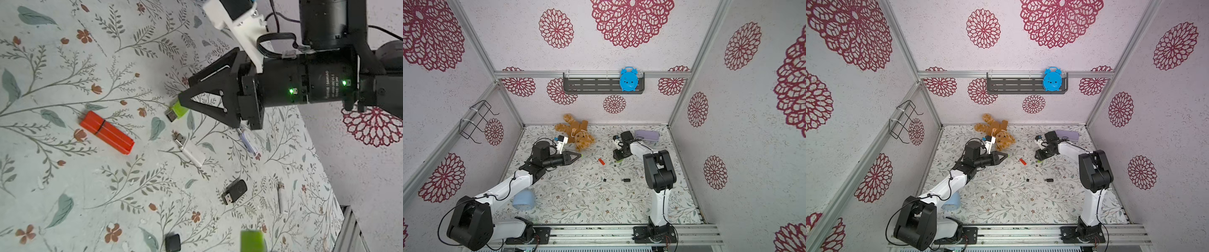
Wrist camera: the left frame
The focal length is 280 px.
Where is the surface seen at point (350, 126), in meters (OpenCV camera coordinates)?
(0.402, 0.004, 0.692)

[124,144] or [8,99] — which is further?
[124,144]

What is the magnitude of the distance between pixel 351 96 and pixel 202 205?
22.4 cm

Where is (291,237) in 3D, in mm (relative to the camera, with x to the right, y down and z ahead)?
(164, 189, 493)

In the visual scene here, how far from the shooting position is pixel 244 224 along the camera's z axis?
0.42 metres

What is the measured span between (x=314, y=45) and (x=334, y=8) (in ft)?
0.13

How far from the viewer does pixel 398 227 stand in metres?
0.68

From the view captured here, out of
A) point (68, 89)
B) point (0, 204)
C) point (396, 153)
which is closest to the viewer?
point (0, 204)

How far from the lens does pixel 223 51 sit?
0.51m

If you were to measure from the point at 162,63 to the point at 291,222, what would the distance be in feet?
1.16

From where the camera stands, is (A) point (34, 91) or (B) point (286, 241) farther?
(B) point (286, 241)

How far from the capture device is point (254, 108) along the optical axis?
11.85 inches

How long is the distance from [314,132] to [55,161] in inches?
26.07

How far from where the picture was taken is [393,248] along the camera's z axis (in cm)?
69.8

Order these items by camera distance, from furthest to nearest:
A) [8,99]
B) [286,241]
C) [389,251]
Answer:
[389,251] → [286,241] → [8,99]

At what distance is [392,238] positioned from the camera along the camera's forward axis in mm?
693

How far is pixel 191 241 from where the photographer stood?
341 mm

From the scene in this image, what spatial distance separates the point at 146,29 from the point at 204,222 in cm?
24.9

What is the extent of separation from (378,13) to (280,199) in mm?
479

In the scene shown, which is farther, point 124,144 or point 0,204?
point 124,144

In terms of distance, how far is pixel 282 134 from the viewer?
0.59 metres

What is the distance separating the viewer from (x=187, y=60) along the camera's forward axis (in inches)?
16.85

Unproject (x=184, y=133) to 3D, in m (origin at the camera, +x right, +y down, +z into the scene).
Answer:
(-0.019, 0.009, 0.387)
